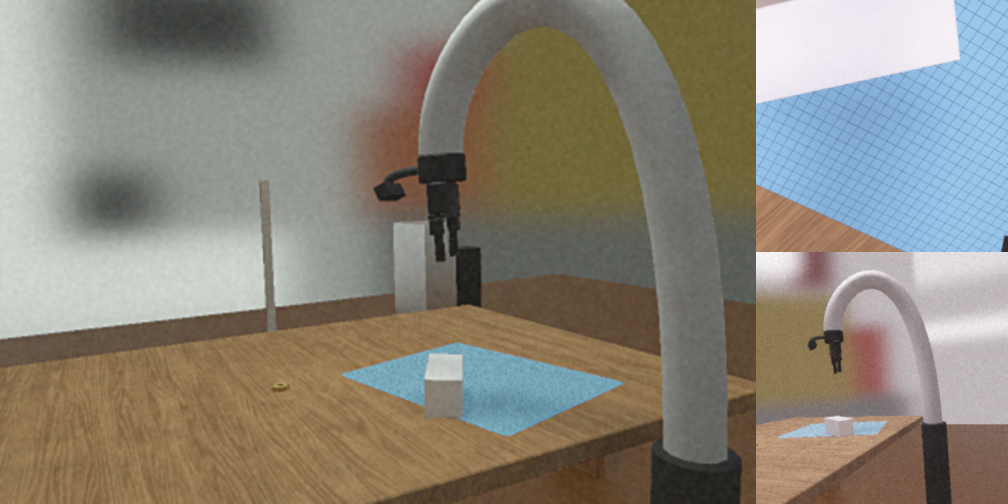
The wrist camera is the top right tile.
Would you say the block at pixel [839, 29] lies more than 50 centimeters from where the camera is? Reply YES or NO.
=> NO
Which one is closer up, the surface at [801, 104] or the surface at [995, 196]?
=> I'd say the surface at [801, 104].
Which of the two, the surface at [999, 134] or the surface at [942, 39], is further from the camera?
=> My answer is the surface at [999, 134].
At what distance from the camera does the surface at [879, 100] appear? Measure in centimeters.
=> Around 33.7 centimeters.
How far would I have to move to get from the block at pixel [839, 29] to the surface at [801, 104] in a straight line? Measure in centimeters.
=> That's roughly 9.3 centimeters.
